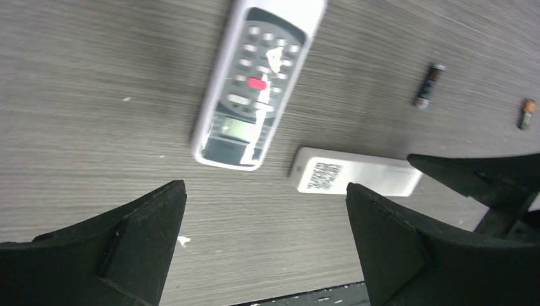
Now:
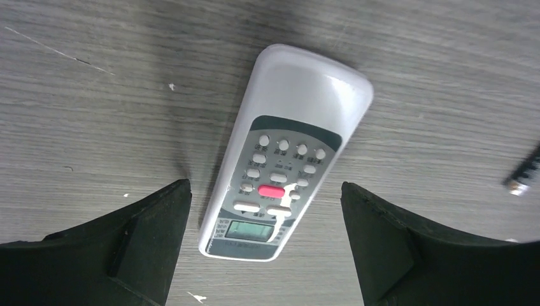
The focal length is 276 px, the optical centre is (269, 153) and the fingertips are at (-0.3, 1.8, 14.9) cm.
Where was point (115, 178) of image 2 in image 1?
[118, 78]
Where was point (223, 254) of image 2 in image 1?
[216, 158]
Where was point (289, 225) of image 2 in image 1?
[270, 124]
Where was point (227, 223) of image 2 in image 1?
[221, 119]
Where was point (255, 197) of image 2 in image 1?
[245, 90]
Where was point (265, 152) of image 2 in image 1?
[254, 42]
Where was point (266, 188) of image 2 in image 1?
[254, 80]
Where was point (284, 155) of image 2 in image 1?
[268, 48]
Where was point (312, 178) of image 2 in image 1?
[289, 72]
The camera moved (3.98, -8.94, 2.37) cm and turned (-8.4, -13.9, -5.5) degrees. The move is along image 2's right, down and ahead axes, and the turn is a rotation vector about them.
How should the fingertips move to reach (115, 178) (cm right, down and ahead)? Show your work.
Match in image 1: (118, 78)
Lens distortion: small
With the camera's turn undone = (118, 78) rotated by (8.4, 13.9, 5.5) degrees = (200, 31)
Shift in y = 31 - 178 = -147 px
Pixels from centre = 31 - 153 = -122 px
Depth = (focal length · move down - pixels from centre · move ahead) / shift = (276 · (-8.94) - (-122) · 2.37) / (-147) = (-2467.44 - (-289.14)) / (-147) = -2178.3 / (-147) = 14.8 cm
Right of the camera = (x - centre x) · depth / focal length = (115 - 269) · 14.8 / 276 = -8.3 cm
Down from the camera = (y - centre y) · depth / focal length = (178 - 153) · 14.8 / 276 = 1.3 cm
Offset = (right, down, depth) - fingertips = (-8.3, 1.3, 14.8) - (-0.3, 1.8, 14.9) = (-8.0, -0.5, -0.1) cm
Between the fingers? no
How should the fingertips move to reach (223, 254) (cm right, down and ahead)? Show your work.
Match in image 1: (216, 158)
Lens distortion: small
With the camera's turn undone = (216, 158) rotated by (8.4, 13.9, 5.5) degrees = (285, 116)
Shift in y = 116 - 254 = -138 px
Pixels from centre = 116 - 153 = -37 px
Depth = (focal length · move down - pixels from centre · move ahead) / shift = (276 · (-8.94) - (-37) · 2.37) / (-138) = (-2467.44 - (-87.69)) / (-138) = -2379.75 / (-138) = 17.2 cm
Right of the camera = (x - centre x) · depth / focal length = (223 - 269) · 17.2 / 276 = -2.9 cm
Down from the camera = (y - centre y) · depth / focal length = (254 - 153) · 17.2 / 276 = 6.3 cm
Offset = (right, down, depth) - fingertips = (-2.9, 6.3, 17.2) - (-0.3, 1.8, 14.9) = (-2.6, 4.5, 2.3) cm
Between the fingers? no
